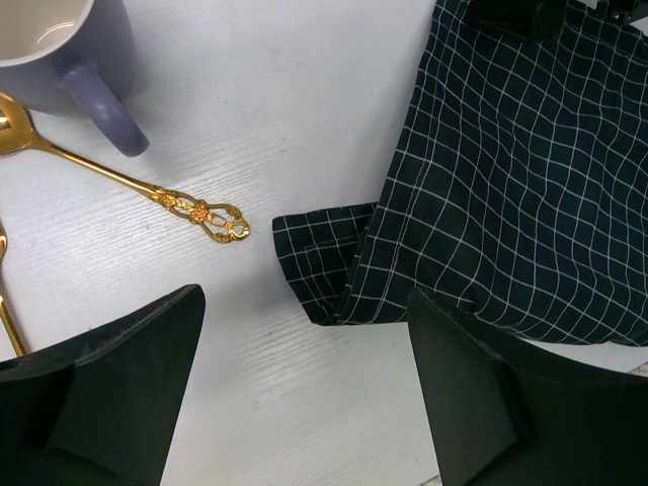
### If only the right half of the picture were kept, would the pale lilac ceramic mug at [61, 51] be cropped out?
yes

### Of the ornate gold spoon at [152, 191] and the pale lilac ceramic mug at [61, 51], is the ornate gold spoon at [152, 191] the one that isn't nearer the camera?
yes

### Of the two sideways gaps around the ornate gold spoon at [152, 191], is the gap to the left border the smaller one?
yes

